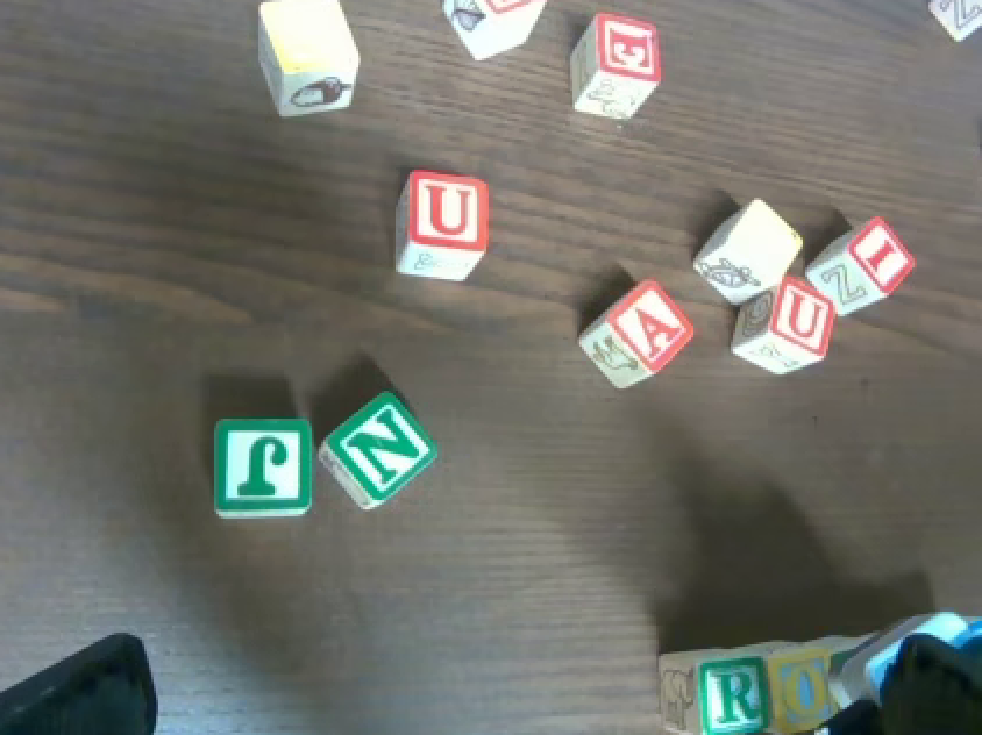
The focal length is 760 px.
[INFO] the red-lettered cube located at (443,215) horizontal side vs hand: left
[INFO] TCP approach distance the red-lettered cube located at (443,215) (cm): 22.0
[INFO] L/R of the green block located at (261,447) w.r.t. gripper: left
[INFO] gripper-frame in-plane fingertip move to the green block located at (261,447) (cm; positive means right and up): (-8.2, -4.8)
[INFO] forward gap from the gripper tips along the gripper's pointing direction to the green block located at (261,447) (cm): 14.7
